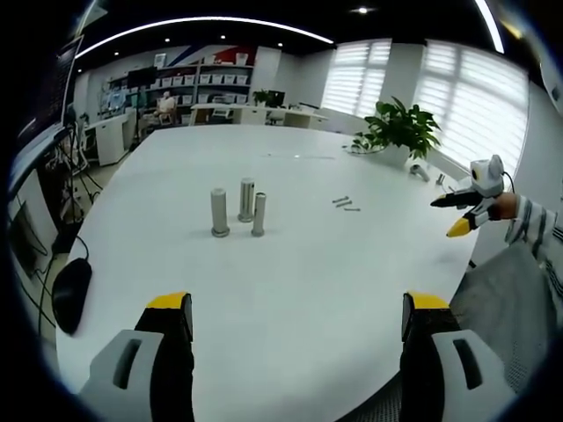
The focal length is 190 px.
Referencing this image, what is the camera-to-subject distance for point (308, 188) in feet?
1.354

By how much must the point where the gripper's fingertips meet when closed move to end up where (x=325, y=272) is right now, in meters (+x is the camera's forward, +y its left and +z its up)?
(0.111, -0.036, -0.015)

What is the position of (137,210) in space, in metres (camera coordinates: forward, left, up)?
(0.241, 0.275, 0.007)

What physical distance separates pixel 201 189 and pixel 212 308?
9.71 inches

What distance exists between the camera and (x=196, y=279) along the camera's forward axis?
0.180 m

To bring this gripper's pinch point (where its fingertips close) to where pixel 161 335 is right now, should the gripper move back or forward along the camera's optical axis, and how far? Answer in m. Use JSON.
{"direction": "back", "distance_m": 0.061}

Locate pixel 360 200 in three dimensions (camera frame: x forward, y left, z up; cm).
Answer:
(41.4, -15.4, 3.2)

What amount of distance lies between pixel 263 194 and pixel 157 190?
9.72 inches

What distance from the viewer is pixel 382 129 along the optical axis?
2.491ft

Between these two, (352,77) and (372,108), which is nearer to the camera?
(372,108)

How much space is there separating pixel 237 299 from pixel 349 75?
4170 millimetres

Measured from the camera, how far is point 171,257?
19.4 centimetres

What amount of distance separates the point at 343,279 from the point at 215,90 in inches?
204.70

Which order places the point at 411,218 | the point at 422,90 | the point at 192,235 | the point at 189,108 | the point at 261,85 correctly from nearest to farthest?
the point at 192,235
the point at 411,218
the point at 422,90
the point at 189,108
the point at 261,85

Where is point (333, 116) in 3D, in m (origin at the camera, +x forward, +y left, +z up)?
(3.488, -0.844, 2.084)

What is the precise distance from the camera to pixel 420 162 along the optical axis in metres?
1.215

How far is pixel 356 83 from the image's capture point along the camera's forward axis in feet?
9.185

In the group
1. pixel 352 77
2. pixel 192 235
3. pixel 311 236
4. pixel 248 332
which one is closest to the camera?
pixel 248 332

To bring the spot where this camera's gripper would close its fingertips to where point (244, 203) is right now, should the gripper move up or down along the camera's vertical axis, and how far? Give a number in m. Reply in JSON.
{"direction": "up", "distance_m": 0.075}

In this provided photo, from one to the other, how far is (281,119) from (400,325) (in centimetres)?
482.3

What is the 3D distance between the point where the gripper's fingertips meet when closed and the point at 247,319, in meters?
0.078

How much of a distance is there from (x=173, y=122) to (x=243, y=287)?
4.461m

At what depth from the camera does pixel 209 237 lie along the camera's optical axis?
0.776 ft

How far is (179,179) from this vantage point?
1.136ft

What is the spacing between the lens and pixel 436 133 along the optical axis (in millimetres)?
1736

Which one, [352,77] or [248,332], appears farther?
[352,77]

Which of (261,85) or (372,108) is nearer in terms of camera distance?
(372,108)
